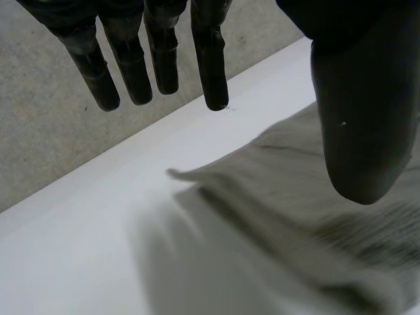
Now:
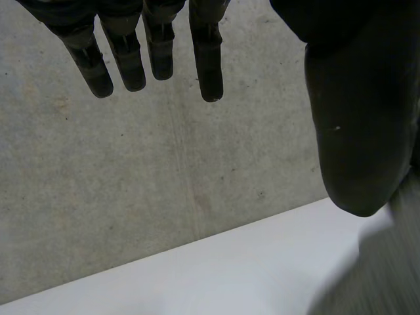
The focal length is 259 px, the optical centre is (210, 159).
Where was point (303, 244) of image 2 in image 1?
[299, 66]
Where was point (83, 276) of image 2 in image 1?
[76, 167]
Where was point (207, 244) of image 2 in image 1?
[198, 102]
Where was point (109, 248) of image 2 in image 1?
[92, 131]
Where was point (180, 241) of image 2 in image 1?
[168, 109]
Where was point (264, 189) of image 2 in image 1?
[244, 33]
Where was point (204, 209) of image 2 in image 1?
[184, 68]
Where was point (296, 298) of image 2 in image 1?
[307, 97]
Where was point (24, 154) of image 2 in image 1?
out of view
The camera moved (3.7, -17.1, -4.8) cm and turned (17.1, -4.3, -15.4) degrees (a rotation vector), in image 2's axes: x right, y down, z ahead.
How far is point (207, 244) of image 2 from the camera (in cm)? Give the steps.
Match in image 1: (198, 102)
Lens distortion: small
With the camera's turn undone = (198, 102) rotated by (-17.1, 4.3, 15.4) degrees = (222, 181)
Parallax in y = 181 - 244 = -63 px
Pixels from centre = 181 - 159 = 22 px
Depth = (focal length · move down - pixels from centre · move ahead) / parallax = (259 · (-17.1) - 22 · (-4.8)) / (-63) = (-4428.9 - (-105.6)) / (-63) = -4323.3 / (-63) = 68.6 cm
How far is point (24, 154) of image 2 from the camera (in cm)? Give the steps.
Match in image 1: out of view, so can't triangulate
Depth ≈ 55.7 cm
